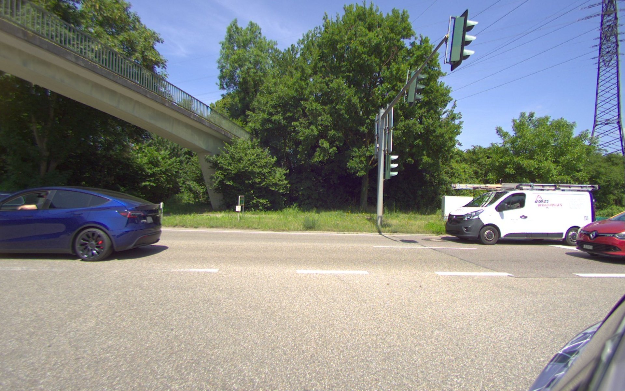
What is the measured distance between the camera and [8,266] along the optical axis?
6377 mm

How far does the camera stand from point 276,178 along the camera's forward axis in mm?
22093

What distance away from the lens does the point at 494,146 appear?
2615cm

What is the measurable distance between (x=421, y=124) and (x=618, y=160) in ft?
60.1

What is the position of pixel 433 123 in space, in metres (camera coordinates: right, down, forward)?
(8.30, -4.35, 21.36)

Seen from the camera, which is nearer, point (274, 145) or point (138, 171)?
point (274, 145)

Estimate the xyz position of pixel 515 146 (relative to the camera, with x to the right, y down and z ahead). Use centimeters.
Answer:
(1729, -367, 2702)

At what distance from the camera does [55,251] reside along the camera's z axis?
7112mm

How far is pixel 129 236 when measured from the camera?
714 cm

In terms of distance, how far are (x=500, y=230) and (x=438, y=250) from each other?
11.5 ft

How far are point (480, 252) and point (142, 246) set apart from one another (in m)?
8.78

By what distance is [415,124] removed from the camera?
19.5 meters

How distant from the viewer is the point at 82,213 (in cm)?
709

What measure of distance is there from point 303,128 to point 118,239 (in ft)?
45.5

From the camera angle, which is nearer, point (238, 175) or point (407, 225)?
point (407, 225)

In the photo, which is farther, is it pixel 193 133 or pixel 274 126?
pixel 274 126

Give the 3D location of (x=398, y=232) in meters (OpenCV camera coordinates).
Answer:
(3.99, 1.74, 14.33)

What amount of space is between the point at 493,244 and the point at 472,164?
20038 mm

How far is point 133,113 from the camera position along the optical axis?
15.4 metres

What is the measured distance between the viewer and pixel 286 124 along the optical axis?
22.3m

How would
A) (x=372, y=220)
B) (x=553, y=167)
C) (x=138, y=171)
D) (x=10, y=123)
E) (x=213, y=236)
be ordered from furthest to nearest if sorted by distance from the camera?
(x=138, y=171) > (x=553, y=167) > (x=10, y=123) > (x=372, y=220) > (x=213, y=236)

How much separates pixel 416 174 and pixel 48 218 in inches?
1014

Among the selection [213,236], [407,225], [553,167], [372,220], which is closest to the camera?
[213,236]
